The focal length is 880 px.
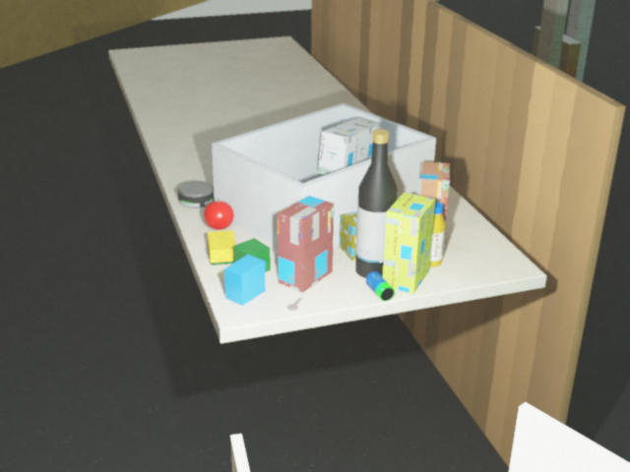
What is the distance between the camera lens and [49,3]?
5.29 metres

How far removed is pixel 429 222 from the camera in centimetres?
170.7

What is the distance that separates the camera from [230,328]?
1.60m

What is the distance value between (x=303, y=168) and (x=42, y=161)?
2149mm

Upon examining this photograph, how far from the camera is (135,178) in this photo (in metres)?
3.78

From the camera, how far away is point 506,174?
2056 millimetres

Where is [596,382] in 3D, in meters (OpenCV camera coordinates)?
(0.821, 0.427, 2.568)

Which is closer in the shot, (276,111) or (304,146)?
(304,146)

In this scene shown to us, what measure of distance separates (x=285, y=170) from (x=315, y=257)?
0.44m

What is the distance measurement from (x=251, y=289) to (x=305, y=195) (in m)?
0.22

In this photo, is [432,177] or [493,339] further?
[493,339]

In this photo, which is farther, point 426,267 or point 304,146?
point 304,146

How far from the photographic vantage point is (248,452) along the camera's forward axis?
2.29 m

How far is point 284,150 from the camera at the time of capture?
2.07 metres

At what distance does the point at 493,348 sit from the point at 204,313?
1.03 m

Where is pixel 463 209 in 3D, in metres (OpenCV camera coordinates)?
(0.343, -0.060, 2.038)

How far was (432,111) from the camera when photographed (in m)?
2.40
